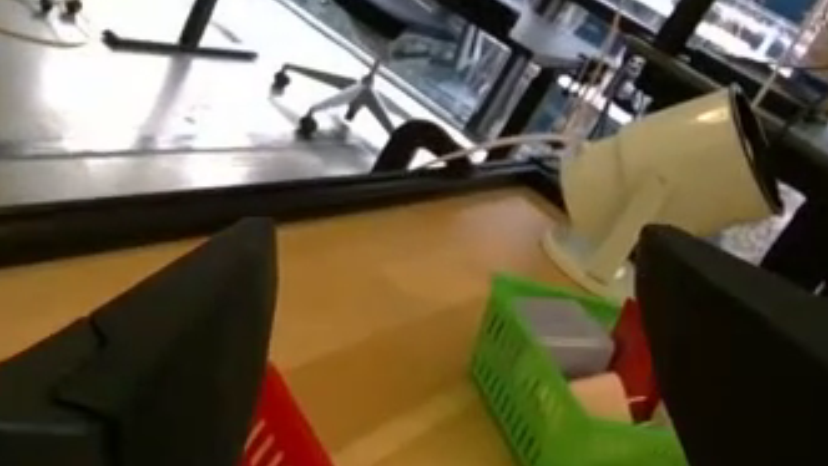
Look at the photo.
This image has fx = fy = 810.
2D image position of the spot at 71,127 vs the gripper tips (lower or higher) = Higher
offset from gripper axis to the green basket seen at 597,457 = Right: 9 centimeters and down: 23 centimeters
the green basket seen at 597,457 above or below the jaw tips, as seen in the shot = Below
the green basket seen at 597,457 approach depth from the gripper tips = 21 centimeters
